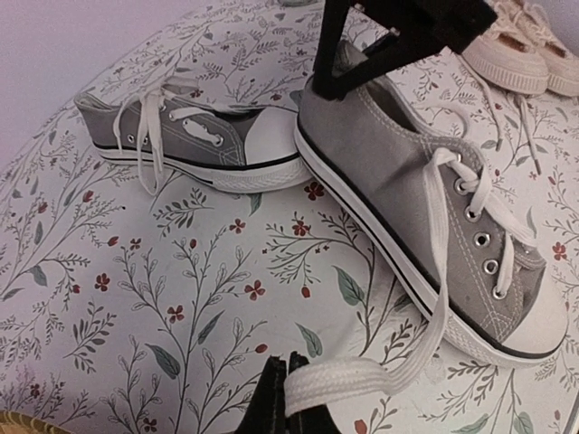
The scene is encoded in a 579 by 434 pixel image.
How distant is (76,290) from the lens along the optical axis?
226 millimetres

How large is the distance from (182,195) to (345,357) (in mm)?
188

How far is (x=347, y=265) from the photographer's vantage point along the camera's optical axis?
0.708ft

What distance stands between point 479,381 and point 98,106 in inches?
15.56

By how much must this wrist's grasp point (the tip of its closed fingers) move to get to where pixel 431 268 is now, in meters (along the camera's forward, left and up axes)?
(0.065, -0.081, 0.020)

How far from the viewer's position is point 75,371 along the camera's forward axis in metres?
0.189

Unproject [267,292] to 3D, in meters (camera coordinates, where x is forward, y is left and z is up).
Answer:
(0.212, 0.014, -0.056)

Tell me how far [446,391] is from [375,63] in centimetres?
20.5

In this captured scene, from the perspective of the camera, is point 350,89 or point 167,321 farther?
point 167,321

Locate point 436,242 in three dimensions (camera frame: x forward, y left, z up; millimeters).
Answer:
(155, -82, -16)

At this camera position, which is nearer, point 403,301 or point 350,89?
point 350,89

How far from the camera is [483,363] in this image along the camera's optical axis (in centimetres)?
16.5

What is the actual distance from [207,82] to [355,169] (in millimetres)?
252

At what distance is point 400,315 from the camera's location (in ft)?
0.633

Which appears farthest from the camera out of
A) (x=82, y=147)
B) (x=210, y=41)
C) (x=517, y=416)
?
(x=210, y=41)

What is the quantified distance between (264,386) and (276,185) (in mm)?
175

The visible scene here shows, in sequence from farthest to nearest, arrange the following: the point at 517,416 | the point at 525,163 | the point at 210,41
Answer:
the point at 210,41 → the point at 525,163 → the point at 517,416

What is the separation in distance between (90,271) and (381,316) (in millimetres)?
244

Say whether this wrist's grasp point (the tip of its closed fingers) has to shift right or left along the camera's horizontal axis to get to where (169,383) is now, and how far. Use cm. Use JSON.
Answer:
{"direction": "left", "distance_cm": 8.2}

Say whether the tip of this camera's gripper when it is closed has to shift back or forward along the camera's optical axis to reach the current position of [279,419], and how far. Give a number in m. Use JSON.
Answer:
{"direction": "back", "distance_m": 0.027}

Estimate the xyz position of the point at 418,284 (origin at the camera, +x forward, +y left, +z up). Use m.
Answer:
(0.170, -0.079, -0.043)

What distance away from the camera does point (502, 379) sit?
0.157 metres

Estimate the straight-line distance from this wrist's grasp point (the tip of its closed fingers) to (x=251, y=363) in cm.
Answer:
10.8

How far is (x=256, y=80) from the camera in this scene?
1.108ft

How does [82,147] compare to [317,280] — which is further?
[82,147]

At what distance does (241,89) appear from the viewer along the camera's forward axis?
1.091ft

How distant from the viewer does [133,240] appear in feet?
0.805
